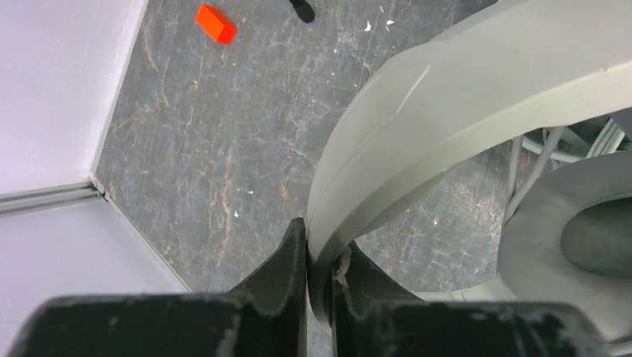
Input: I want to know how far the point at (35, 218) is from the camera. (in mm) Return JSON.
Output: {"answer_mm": 659}
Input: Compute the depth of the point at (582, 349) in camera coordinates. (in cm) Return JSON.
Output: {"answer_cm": 3.1}
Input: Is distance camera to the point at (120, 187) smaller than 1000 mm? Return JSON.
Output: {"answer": true}
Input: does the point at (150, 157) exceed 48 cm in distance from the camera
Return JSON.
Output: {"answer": true}
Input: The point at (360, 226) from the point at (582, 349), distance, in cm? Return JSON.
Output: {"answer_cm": 6.1}
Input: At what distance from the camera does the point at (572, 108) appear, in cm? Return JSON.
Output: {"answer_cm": 6.2}
